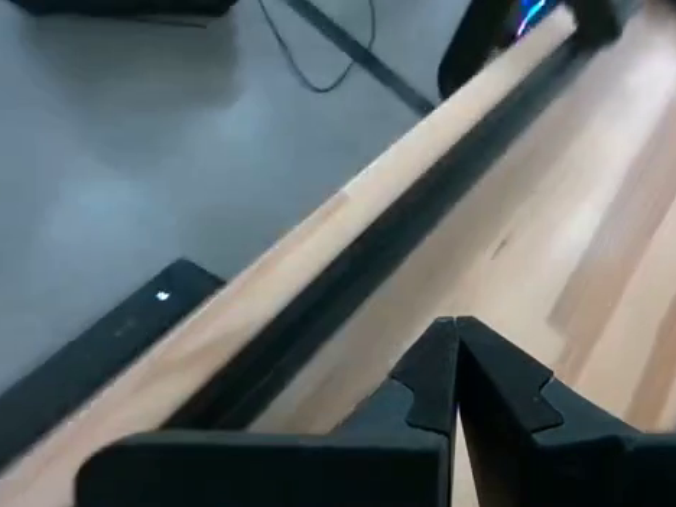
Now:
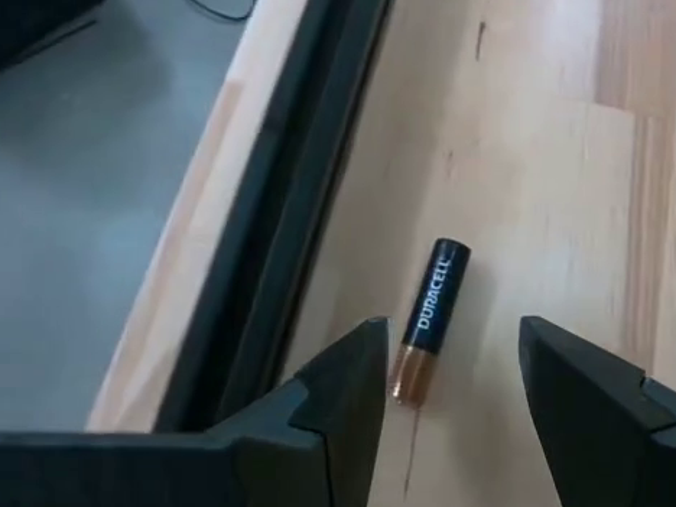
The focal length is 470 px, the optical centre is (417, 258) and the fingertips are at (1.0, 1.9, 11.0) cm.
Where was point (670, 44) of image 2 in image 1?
[607, 309]
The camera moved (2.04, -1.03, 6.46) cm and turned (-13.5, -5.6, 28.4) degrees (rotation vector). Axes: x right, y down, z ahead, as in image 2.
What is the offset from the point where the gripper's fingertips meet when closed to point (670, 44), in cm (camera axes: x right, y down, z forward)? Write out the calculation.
Same point in image 1: (607, 309)
Lens distortion: small
With the camera's turn undone = (607, 309) rotated by (13.5, 5.6, -28.4) degrees = (641, 86)
Disparity in y = 86 − 44 = 42 px
Pixels from centre = 86 − 258 = -172 px
Depth = (focal length × move down − pixels from centre × move ahead) / disparity = (470 × (-1.03) − (-172) × 6.46) / 42 = (-484.1 − (-1111.12)) / 42 = 627.02 / 42 = 14.9 cm
Right of the camera = (x − centre x) × depth / focal length = (670 − 417) × 14.9 / 470 = 8.0 cm
Down from the camera = (y − centre y) × depth / focal length = (44 − 258) × 14.9 / 470 = -6.8 cm
From the fingertips = (right, down, depth) − fingertips = (8.0, -6.8, 14.9) − (1.0, 1.9, 11.0) = (7.0, -8.7, 3.9) cm
Would closing now pinch that exact spot? no
